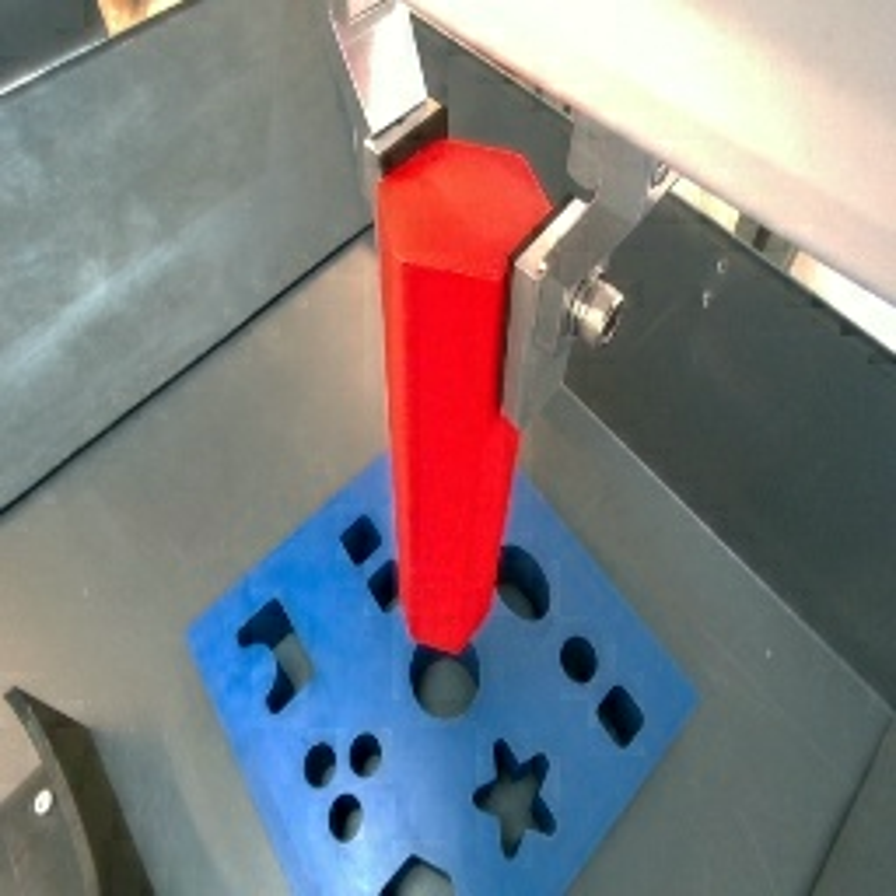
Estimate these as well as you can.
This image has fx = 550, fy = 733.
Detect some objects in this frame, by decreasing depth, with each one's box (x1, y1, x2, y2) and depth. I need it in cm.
black plastic bracket: [0, 690, 154, 896], 34.2 cm
blue shape sorting board: [189, 458, 696, 896], 34.2 cm

